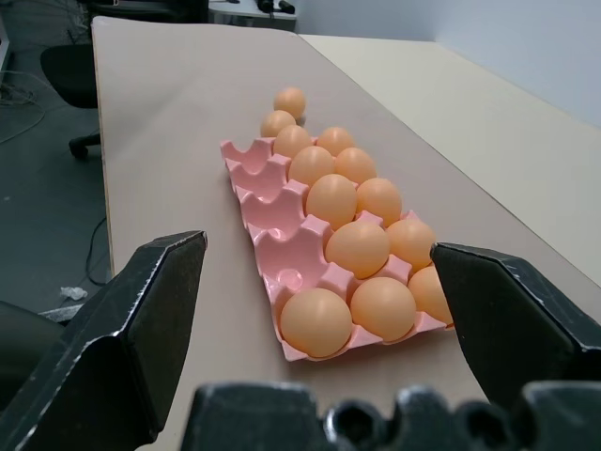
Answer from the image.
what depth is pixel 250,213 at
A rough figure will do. 277 mm
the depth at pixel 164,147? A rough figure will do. 375 mm
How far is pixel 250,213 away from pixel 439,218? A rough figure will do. 185 mm
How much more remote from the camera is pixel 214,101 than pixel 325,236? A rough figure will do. 215 mm
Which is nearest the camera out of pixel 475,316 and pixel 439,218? pixel 475,316
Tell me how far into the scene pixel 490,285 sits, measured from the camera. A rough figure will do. 76 mm
